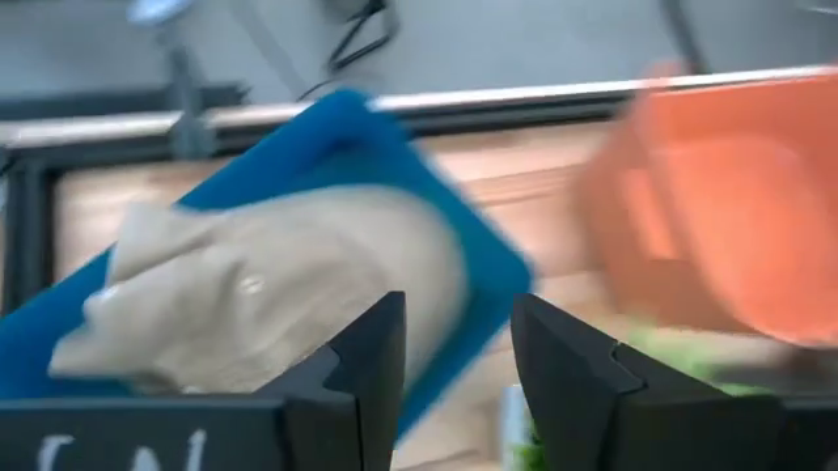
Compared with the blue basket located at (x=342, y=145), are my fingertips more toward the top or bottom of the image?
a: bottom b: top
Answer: a
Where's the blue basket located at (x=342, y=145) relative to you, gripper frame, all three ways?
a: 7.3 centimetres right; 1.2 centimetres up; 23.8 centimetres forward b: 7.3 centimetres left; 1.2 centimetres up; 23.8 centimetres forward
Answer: b
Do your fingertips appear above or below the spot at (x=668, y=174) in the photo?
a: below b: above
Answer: a
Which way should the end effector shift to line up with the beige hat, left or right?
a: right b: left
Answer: b
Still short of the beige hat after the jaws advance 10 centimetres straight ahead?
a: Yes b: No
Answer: b
